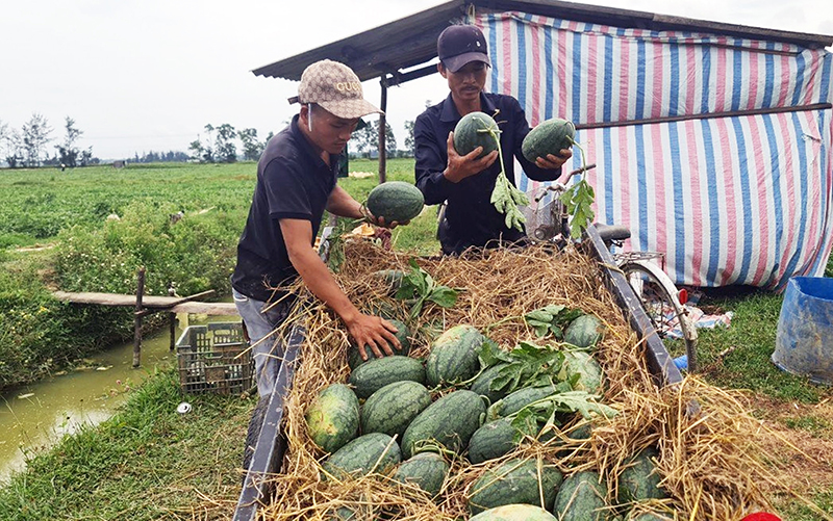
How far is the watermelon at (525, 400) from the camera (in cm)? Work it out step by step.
Endpoints: (487, 418), (558, 385)
True size ≈ 28.8 cm
Apparent size = sqrt((558 - 487)^2 + (418 - 385)^2) = 78 px
Focal length ≈ 560 px
Distance = focal length * true size / apparent size = 560 * 28.8 / 78 = 206.8 cm
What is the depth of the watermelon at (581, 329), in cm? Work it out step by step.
Endpoints: (564, 331), (604, 331)
True size ≈ 18.2 cm
Apparent size = 604 - 564 = 40 px
Distance = focal length * true size / apparent size = 560 * 18.2 / 40 = 254.8 cm
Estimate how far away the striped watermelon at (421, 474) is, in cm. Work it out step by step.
Endpoints: (401, 462), (443, 482)
True size ≈ 15.7 cm
Apparent size = sqrt((443 - 401)^2 + (482 - 462)^2) = 47 px
Distance = focal length * true size / apparent size = 560 * 15.7 / 47 = 187.1 cm
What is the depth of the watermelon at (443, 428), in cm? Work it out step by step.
Endpoints: (407, 458), (477, 394)
True size ≈ 35.5 cm
Apparent size = sqrt((477 - 407)^2 + (458 - 394)^2) = 95 px
Distance = focal length * true size / apparent size = 560 * 35.5 / 95 = 209.3 cm
